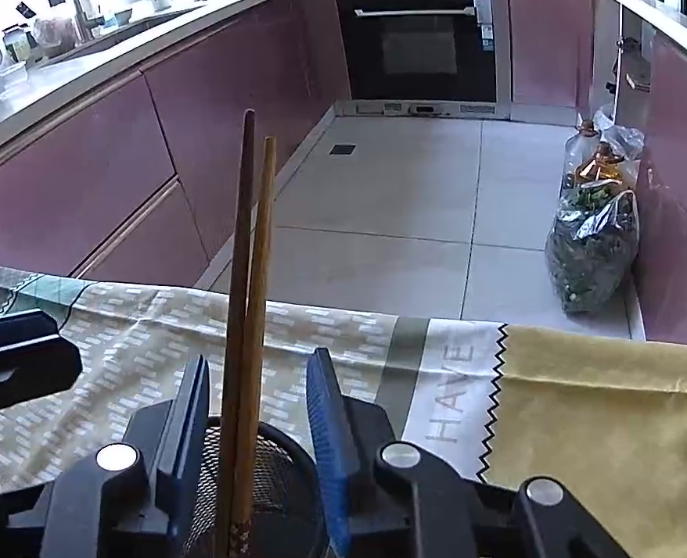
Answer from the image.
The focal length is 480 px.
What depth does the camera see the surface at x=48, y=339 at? 12.3 cm
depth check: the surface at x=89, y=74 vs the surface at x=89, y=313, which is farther the surface at x=89, y=74
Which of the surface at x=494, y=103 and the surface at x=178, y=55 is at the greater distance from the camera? the surface at x=494, y=103
